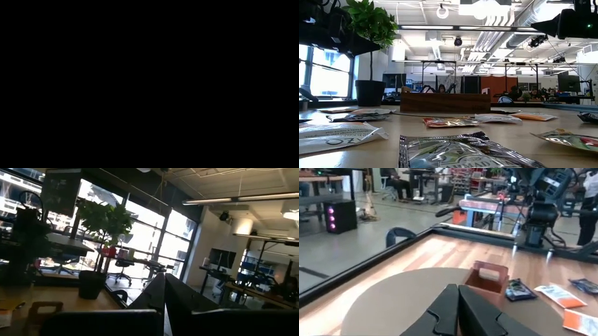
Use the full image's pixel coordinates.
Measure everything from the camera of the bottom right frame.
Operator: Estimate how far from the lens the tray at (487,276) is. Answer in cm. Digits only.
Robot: 45.3
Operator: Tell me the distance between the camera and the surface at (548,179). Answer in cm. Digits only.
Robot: 50.8
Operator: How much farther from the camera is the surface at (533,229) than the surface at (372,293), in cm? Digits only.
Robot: 29.5
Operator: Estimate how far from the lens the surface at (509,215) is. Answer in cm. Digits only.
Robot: 206.7
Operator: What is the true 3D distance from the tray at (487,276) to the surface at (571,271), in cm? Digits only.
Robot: 27.5
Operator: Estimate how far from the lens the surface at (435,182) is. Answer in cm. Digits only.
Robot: 486.5
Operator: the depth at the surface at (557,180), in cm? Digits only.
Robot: 50.2
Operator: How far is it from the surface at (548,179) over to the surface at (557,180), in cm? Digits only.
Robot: 1.9
